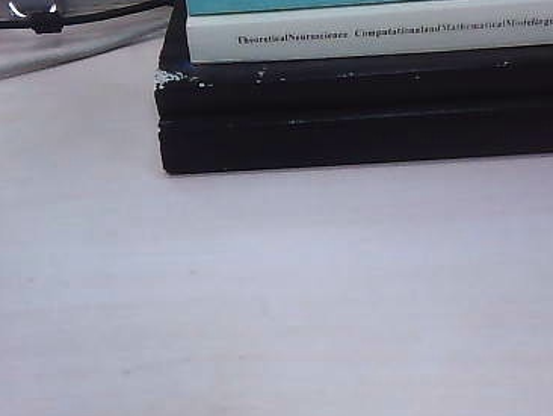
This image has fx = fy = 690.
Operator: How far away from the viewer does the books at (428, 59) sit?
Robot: 368 millimetres
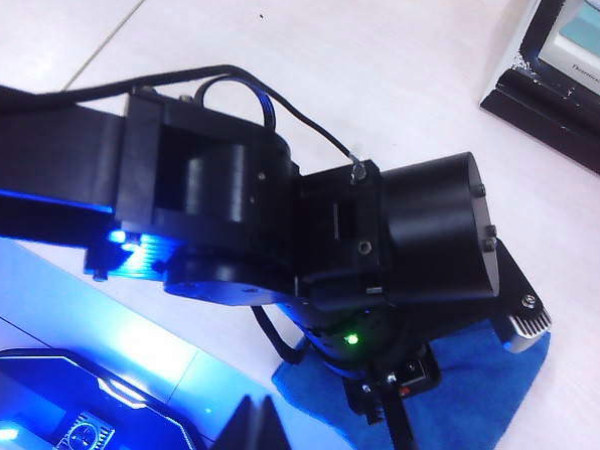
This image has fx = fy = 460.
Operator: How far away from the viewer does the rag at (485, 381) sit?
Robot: 337 millimetres
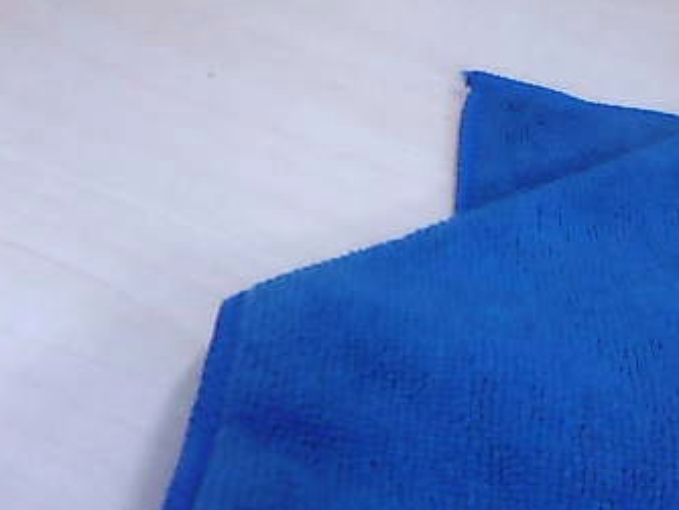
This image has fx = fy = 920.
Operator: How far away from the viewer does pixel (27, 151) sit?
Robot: 246 millimetres
